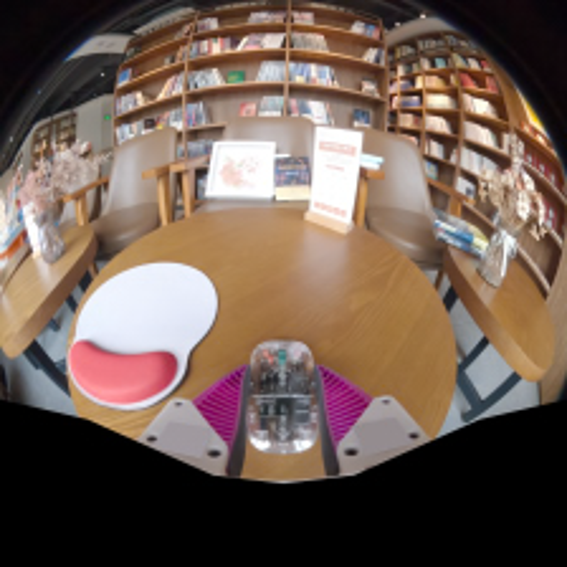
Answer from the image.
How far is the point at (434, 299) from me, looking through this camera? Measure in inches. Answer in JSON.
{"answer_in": 11.8}
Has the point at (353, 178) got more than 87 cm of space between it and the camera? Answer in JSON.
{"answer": false}
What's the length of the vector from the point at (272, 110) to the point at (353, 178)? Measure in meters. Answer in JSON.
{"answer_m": 1.619}
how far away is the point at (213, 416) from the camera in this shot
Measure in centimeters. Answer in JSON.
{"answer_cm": 8.6}
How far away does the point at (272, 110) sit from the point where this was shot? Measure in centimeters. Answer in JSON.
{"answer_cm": 141.8}
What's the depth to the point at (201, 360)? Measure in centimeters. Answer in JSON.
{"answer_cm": 21.3}
